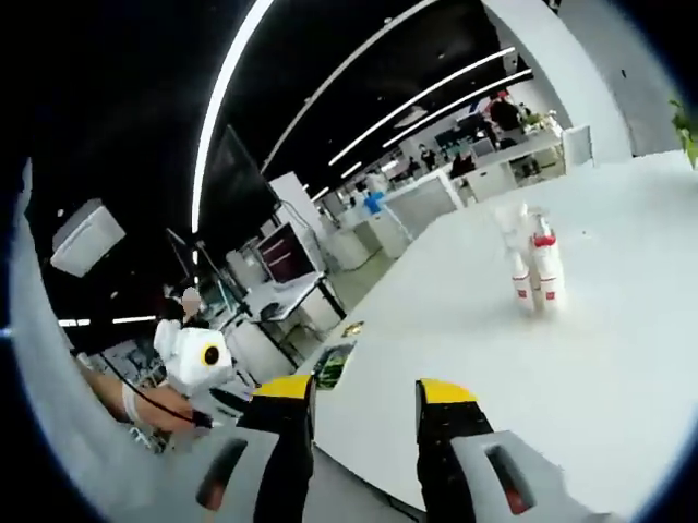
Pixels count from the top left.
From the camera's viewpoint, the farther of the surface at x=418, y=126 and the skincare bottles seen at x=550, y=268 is the surface at x=418, y=126.
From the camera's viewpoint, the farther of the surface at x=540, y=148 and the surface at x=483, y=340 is the surface at x=540, y=148.
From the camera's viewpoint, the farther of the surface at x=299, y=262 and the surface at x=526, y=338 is the surface at x=299, y=262.
